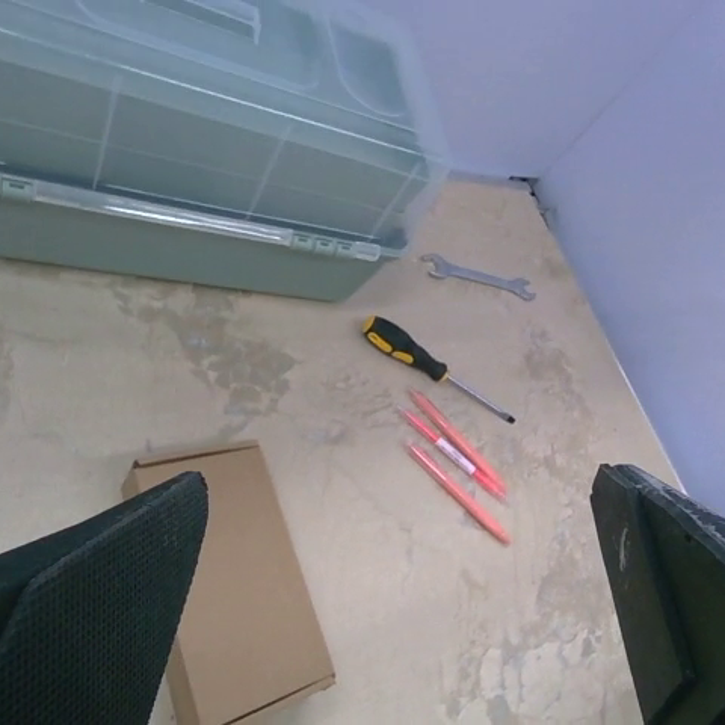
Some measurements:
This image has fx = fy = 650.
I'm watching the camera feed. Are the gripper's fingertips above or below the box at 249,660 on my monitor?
Above
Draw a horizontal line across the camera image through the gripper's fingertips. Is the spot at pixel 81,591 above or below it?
Below
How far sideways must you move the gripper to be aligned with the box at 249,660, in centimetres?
Left: 11.6 centimetres
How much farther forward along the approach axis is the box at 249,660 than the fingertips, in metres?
0.055 metres
